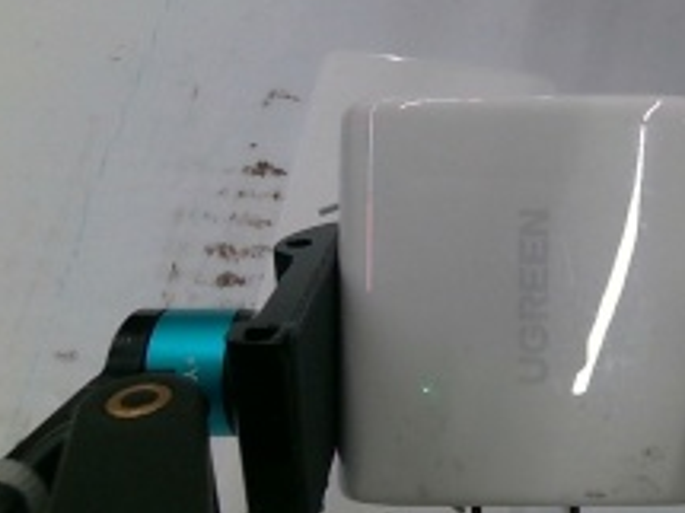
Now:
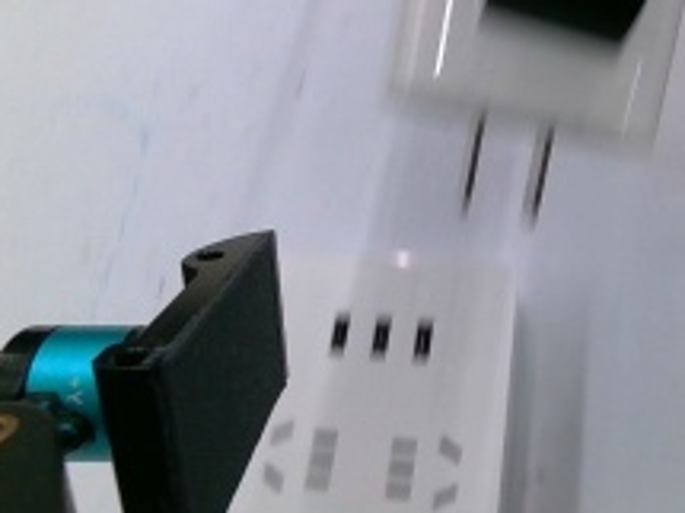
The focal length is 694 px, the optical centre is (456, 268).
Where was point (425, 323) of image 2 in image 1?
hidden
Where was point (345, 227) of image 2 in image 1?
[382, 52]
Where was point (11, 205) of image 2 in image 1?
[37, 7]
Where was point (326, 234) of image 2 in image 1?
[363, 56]
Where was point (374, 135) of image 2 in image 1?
out of view
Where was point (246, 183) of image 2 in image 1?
[283, 5]
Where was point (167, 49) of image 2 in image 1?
out of view
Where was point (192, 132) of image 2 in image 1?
out of view
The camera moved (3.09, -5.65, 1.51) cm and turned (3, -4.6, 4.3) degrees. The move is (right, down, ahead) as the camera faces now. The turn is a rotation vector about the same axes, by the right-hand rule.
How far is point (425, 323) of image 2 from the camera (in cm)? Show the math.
In image 1: hidden, so can't triangulate
Depth by eye ≈ 22.8 cm
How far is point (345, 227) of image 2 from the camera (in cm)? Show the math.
In image 1: (382, 52)
Lens distortion: small
Without the rotation = (382, 52) rotated by (-3, 4.6, -4.3) degrees = (424, 96)
Disparity in y = 96 - 227 = -131 px
Pixels from centre = 96 - 268 = -172 px
Depth = (focal length × move down - pixels from centre × move ahead) / disparity = (694 × (-5.65) - (-172) × 1.51) / (-131) = (-3921.1 - (-259.72)) / (-131) = -3661.38 / (-131) = 27.9 cm
